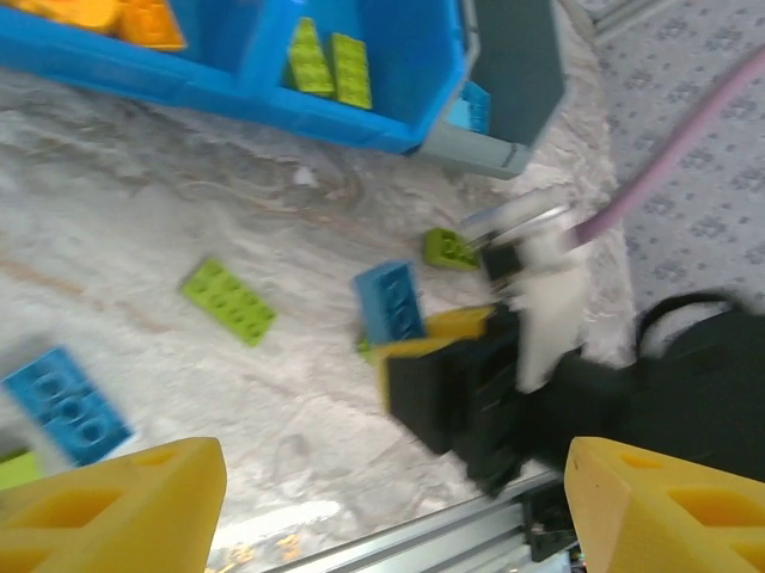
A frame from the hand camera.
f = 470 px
1. A lid slides in horizontally and hides the lime green brick near 445,250 only after hiding the lime green lego near 213,289. From which side of the image does it enter: right or left?
Left
2. If you removed whichever of the lime green lego near 213,289 or the lime green brick near 445,250 is further right in the image, which would remain?
The lime green lego
3. Does the part of the blue bin near 230,72 lie within pixel columns width / 2 to width?
No
